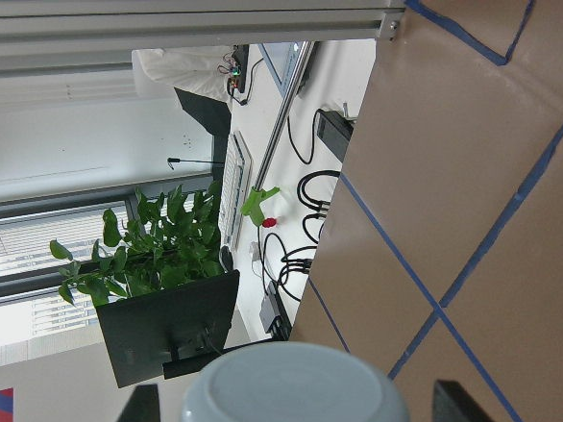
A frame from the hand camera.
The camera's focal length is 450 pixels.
1. How far does the light blue cup seen at [272, 401] lie from the point of view of this shot? Report lengths in cm.
11.2cm
2. How far apart sideways are the gripper tips and the light blue cup seen at [272, 401], and in what direction? Report lengths in cm.
Left: 0.9cm
